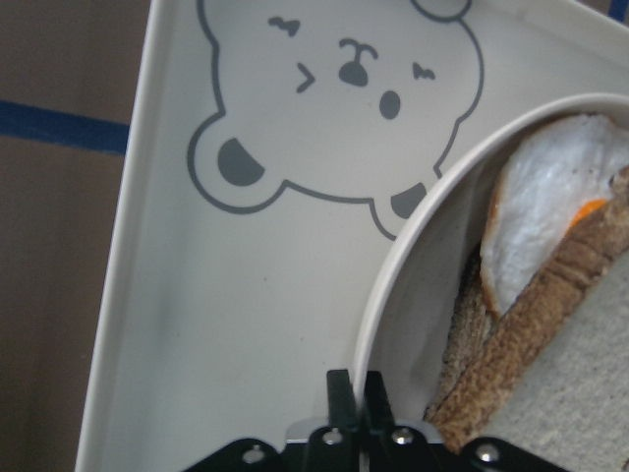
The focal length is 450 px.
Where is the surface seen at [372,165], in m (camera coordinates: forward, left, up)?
(0.178, -0.021, 0.027)

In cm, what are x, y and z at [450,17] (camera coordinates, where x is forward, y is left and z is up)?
(17.9, -5.2, 8.6)

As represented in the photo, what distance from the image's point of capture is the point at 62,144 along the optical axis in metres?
0.140

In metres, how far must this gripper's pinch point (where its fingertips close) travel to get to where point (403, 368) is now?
0.024

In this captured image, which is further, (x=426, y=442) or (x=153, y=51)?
(x=153, y=51)

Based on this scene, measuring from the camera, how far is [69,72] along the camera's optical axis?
137mm

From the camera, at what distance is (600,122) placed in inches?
5.72

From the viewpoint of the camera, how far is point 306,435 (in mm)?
117

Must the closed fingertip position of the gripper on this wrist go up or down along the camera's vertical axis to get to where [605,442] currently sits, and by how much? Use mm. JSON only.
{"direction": "down", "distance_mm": 20}

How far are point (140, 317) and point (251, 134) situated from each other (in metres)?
0.074

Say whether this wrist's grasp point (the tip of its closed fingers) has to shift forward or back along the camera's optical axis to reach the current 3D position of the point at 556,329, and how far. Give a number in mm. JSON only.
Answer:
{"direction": "back", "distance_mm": 19}

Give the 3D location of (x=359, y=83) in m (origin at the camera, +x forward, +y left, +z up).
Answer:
(0.170, -0.015, 0.057)

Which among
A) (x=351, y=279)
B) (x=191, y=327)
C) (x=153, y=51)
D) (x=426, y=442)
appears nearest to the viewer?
(x=426, y=442)

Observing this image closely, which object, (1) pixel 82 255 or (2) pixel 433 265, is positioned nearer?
(1) pixel 82 255

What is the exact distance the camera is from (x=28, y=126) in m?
0.136

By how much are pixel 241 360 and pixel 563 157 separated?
0.131 meters

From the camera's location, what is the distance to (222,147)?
156 millimetres

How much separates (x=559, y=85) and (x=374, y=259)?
0.117m

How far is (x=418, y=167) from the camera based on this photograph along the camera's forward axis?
0.608ft

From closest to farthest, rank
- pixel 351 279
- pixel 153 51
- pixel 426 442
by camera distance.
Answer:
pixel 426 442 < pixel 153 51 < pixel 351 279

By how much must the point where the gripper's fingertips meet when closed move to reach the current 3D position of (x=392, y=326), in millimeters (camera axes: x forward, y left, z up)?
(6, -15, 25)

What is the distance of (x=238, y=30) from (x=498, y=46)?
109 mm

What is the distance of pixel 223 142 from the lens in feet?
0.512

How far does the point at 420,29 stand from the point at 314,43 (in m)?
0.044

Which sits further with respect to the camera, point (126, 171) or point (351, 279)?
point (351, 279)

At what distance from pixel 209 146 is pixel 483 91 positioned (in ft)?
0.378

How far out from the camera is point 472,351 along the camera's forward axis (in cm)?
16.4
